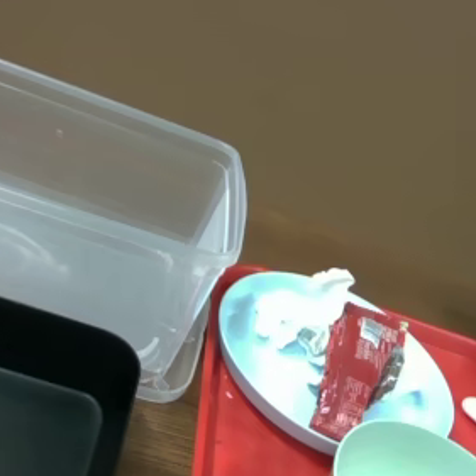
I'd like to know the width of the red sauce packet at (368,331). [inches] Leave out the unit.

1.4

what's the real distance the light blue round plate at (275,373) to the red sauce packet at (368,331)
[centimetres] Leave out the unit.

7.6

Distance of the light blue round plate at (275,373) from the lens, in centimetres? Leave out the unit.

38.5

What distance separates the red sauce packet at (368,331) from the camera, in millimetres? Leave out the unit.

401

